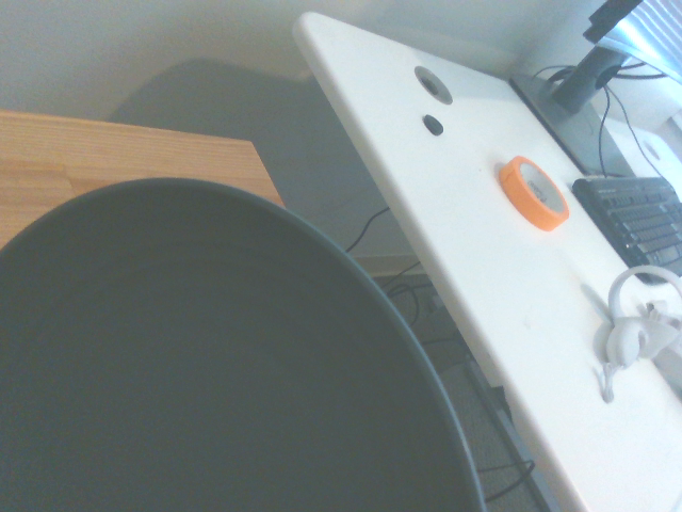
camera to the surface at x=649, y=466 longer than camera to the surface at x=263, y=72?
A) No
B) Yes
A) No
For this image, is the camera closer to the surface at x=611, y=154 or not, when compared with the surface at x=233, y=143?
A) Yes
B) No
B) No
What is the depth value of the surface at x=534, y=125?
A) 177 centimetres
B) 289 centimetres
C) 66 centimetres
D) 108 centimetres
D) 108 centimetres
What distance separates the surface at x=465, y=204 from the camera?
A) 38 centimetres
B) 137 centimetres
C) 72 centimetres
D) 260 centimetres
C) 72 centimetres
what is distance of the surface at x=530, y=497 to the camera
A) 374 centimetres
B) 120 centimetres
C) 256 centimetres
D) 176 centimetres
D) 176 centimetres
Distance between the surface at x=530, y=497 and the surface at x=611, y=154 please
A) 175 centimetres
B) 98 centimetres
B) 98 centimetres
